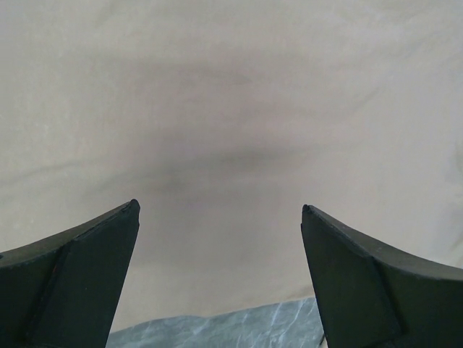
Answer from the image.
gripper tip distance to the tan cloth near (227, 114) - 130 mm
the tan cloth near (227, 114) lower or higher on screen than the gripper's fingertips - higher
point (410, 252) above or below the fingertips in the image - below
